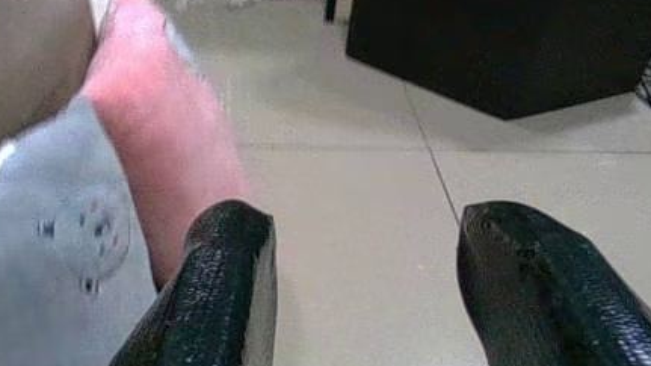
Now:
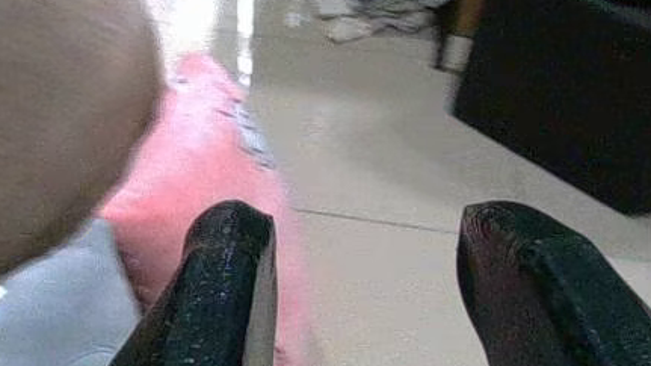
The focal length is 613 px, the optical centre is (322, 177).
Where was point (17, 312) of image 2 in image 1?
[32, 158]
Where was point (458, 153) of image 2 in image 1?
[358, 87]
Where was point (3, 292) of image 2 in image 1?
[14, 149]
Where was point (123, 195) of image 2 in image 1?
[93, 84]
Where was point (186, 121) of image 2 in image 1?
[131, 33]
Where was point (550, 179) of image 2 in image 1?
[439, 99]
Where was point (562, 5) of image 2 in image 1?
out of view
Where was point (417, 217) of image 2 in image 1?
[331, 140]
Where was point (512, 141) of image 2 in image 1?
[403, 72]
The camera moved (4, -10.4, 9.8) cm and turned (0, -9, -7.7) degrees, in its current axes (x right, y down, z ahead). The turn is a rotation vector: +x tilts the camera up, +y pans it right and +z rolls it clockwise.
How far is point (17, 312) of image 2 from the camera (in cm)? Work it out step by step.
In image 1: (32, 158)
Lens distortion: small
Without the rotation = (32, 158) rotated by (0, 9, 7.7) degrees = (147, 129)
Parallax in y = 129 - 312 = -183 px
Pixels from centre = 129 - 177 = -48 px
Depth = (focal length × move down - pixels from centre × move ahead) / parallax = (613 × (-10.4) - (-48) × 9.8) / (-183) = (-6375.2 - (-470.4)) / (-183) = -5904.8 / (-183) = 32.3 cm
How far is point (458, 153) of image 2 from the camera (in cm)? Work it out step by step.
In image 1: (358, 87)
Lens distortion: small
Without the rotation = (358, 87) rotated by (0, 9, 7.7) degrees = (468, 97)
Parallax in y = 97 - 153 = -56 px
Pixels from centre = 97 - 177 = -80 px
Depth = (focal length × move down - pixels from centre × move ahead) / parallax = (613 × (-10.4) - (-80) × 9.8) / (-56) = (-6375.2 - (-784)) / (-56) = -5591.2 / (-56) = 99.8 cm
